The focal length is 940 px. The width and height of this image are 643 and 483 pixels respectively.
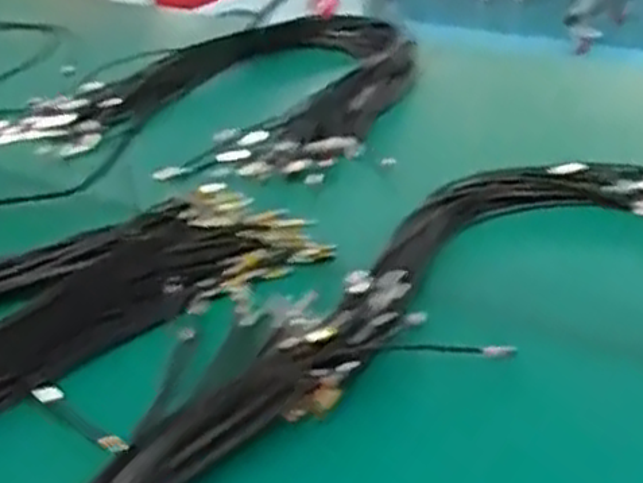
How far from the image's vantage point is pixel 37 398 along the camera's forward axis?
27.40 inches

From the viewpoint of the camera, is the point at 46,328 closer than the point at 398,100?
Yes

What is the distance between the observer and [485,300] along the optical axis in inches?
32.65

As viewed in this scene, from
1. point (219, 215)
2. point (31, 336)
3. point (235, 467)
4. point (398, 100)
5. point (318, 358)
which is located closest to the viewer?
point (235, 467)

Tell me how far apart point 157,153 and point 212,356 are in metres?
0.524

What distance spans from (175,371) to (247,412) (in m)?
0.131

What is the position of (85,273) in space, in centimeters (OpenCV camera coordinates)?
(-20.8, 3.0, 85.2)

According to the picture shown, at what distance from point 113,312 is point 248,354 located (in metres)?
0.136

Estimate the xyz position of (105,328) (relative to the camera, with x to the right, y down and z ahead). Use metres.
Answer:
(-0.178, 0.073, 0.788)

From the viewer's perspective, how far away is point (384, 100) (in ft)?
4.239

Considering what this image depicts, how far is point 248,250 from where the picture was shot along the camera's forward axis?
0.874 metres

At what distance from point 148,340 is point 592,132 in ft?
2.209

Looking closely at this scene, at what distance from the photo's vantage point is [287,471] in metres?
0.598

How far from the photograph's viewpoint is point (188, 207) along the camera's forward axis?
92.3cm

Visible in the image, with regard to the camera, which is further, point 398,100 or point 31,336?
point 398,100

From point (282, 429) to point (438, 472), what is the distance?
113mm

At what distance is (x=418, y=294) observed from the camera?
840mm

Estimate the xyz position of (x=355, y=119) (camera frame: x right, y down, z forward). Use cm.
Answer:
(4.1, -14.3, 114.1)

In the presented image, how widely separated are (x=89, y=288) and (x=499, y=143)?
1.889ft

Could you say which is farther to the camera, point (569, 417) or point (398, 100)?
point (398, 100)

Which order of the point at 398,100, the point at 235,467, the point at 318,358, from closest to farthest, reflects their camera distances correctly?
the point at 235,467 < the point at 318,358 < the point at 398,100

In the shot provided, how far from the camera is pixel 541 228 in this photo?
865 millimetres

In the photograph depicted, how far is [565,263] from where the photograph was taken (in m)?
0.821
